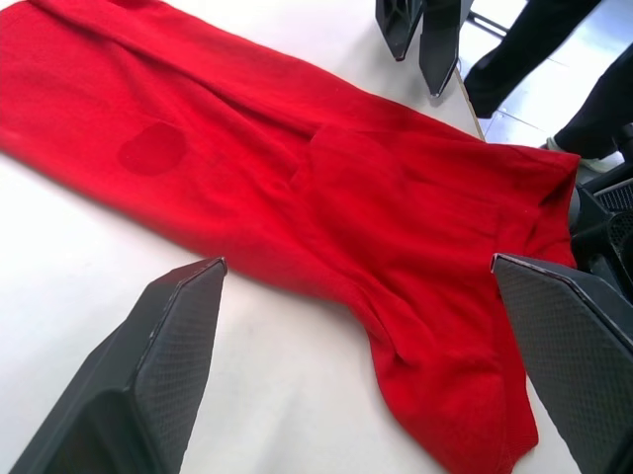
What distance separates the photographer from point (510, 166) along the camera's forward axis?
0.251 meters

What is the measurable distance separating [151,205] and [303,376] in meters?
0.123

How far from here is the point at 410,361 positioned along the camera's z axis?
181 mm

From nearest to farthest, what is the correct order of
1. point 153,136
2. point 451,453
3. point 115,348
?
point 115,348
point 451,453
point 153,136

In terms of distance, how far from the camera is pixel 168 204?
0.711ft

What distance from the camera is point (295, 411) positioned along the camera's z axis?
0.561 ft

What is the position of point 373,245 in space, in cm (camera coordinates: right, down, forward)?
(3.1, 0.5, 21.3)

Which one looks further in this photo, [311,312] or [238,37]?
[238,37]

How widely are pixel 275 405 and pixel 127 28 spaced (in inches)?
11.36

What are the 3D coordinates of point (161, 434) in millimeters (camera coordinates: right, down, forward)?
(-25, 32, 62)

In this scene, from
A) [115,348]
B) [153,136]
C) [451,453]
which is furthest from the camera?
[153,136]

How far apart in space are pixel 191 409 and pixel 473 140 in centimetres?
25.2

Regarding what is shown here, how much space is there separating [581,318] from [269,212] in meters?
0.173

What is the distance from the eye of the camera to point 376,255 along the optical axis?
0.212 meters

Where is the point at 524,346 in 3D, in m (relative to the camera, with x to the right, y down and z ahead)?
(0.046, 0.025, 0.086)

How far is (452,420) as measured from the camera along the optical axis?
16.9 cm

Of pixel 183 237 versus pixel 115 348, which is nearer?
pixel 115 348

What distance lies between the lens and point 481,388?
0.584 ft

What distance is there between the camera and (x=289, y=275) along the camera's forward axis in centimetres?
19.9

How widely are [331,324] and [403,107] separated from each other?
173mm

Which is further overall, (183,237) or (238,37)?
(238,37)

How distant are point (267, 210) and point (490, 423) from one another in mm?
153

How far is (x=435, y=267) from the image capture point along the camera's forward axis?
0.692ft
